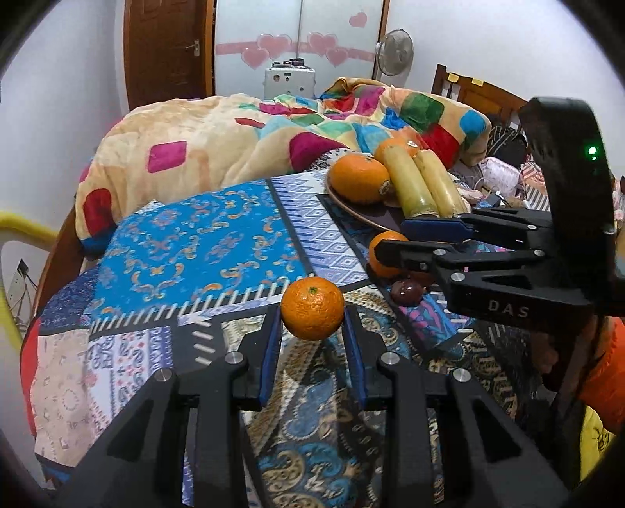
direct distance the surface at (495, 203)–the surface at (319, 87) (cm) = 179.5
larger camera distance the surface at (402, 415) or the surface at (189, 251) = surface at (189, 251)
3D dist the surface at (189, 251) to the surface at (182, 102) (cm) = 82.4
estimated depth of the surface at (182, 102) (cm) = 67.1
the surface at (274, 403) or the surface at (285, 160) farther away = surface at (285, 160)
